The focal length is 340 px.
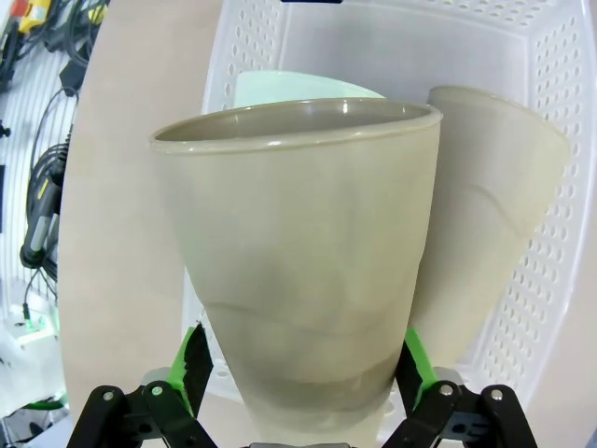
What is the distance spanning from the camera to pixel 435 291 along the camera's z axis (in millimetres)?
145

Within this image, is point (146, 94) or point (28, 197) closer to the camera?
point (146, 94)

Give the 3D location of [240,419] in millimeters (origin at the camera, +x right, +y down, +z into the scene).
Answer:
(-53, 164, 273)

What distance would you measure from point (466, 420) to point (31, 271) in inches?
28.25

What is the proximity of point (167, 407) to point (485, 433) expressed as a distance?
9.5cm

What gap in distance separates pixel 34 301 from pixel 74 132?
1.370ft

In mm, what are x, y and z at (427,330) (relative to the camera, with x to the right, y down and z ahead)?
(63, 46, 153)

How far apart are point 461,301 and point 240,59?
0.573ft

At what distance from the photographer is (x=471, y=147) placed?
12.8 centimetres

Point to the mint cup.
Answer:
(298, 86)

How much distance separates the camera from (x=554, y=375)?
0.207 meters

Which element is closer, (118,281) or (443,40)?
(443,40)

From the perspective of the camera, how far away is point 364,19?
0.216 metres

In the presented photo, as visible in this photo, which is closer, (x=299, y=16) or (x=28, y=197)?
(x=299, y=16)

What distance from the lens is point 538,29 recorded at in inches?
6.35

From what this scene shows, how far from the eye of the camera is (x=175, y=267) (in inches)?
10.59

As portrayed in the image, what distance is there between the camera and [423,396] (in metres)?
0.093

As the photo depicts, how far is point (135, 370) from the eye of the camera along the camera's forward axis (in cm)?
29.4
